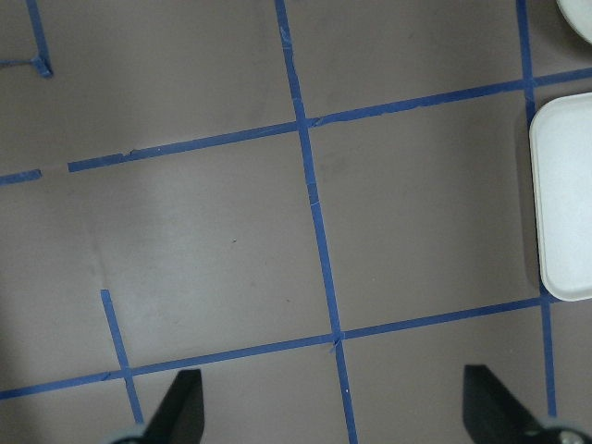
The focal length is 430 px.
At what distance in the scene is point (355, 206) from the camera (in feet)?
1.527

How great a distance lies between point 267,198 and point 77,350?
11.04 inches

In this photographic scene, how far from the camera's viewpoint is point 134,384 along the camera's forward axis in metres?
0.499

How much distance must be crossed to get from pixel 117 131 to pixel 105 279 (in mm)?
162

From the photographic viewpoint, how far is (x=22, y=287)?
0.476 meters

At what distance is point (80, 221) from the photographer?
463mm

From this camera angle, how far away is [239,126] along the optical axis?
1.473ft

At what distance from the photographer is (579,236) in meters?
0.472

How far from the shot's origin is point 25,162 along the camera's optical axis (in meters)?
0.451

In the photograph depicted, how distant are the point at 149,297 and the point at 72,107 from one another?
0.708ft

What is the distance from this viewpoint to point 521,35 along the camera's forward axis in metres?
0.437

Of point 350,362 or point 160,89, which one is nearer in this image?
point 160,89

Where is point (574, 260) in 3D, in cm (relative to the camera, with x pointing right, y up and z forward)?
(30.8, -4.3, 47.7)

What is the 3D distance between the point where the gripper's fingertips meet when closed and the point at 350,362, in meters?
0.356

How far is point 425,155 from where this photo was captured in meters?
0.457

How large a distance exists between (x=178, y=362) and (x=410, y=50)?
1.390 feet

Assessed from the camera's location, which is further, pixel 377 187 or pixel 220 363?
pixel 220 363

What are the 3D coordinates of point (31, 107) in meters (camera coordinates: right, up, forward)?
(-0.274, 0.118, 0.441)

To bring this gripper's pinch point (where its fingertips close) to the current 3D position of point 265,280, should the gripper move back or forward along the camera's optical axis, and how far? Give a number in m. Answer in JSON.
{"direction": "forward", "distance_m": 0.319}

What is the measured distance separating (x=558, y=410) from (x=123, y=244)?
0.542 m

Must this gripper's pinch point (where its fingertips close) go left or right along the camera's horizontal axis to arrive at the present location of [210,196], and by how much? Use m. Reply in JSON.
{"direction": "left", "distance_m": 0.106}

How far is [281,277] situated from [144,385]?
0.674 ft

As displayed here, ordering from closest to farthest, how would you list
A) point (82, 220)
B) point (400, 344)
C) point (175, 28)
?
point (175, 28) → point (82, 220) → point (400, 344)

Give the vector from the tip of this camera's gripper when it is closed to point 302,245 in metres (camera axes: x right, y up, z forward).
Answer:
(-0.006, 0.032, 0.312)

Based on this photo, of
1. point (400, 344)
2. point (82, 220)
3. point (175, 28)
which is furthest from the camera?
point (400, 344)

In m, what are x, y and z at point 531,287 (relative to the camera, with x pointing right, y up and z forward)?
(0.263, -0.073, 0.484)
